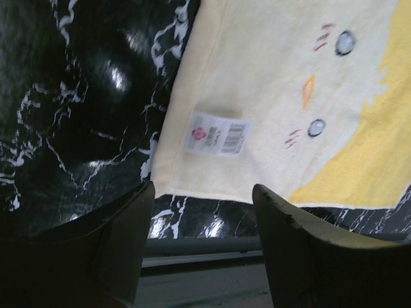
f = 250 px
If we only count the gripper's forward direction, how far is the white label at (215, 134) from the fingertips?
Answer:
Roughly 4.1 cm ahead of the tips.
